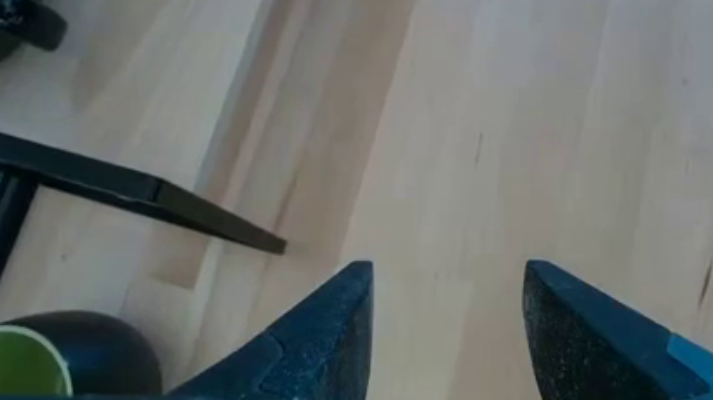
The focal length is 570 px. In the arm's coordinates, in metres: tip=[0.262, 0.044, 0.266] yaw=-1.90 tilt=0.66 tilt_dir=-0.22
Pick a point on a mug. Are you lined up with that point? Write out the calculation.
Mug: at (59, 353)
Going straight down, the gripper lands at: (445, 337)
Gap right in the image ~ -0.199 m
Gap up in the image ~ -0.013 m
Image right, in the arm's axes = (cos(yaw), sin(yaw)) = (cos(-1.90), sin(-1.90)) = (-0.323, -0.946)
Image up, in the arm's axes = (-sin(yaw), cos(yaw)) = (0.946, -0.323)
Move = gap right * image right + gap up * image up = -0.199 * (-0.323, -0.946) + (-0.013) * (0.946, -0.323) = (0.052, 0.192) m
Goal = tip + move = (0.262, 0.044) + (0.052, 0.192) = (0.314, 0.236) m
Distance to move = sqrt(0.052**2 + 0.192**2) = 0.199 m
Lined up (within 0.02 m)? 0.199 >= 0.02, so no
